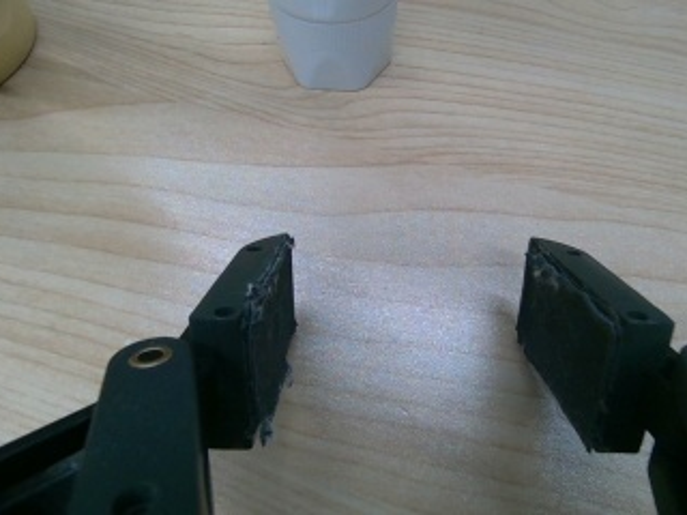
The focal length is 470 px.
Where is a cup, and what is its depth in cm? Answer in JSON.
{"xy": [335, 33], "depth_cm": 12.9}
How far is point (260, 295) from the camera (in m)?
0.074
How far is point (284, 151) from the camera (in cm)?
13.5
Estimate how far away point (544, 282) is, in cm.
8.6
